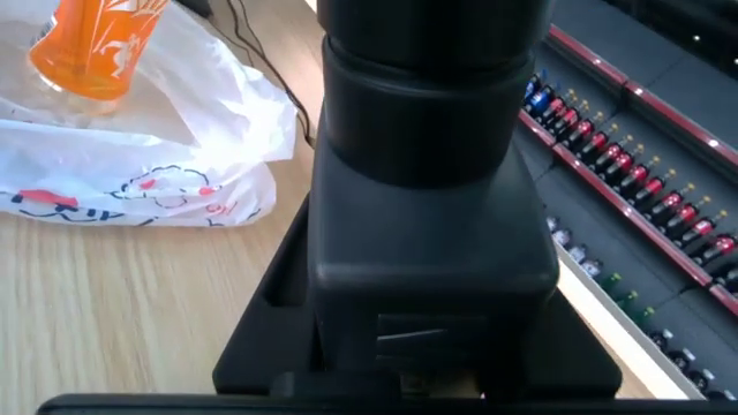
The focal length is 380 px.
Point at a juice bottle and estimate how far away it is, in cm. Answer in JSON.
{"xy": [90, 40], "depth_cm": 27.0}
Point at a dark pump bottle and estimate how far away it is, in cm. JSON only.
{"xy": [595, 144], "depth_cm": 166.1}
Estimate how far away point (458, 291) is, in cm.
6.1
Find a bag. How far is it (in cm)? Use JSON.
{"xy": [159, 163], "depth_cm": 25.9}
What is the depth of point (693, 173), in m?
1.482
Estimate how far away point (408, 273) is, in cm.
6.0
